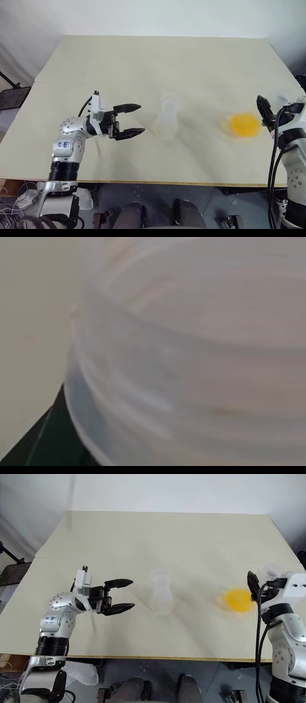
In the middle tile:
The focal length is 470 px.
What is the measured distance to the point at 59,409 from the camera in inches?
2.86

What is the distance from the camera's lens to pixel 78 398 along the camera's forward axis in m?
0.073

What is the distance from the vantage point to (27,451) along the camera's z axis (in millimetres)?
67

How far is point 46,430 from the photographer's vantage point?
70 mm

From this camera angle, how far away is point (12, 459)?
0.067 m
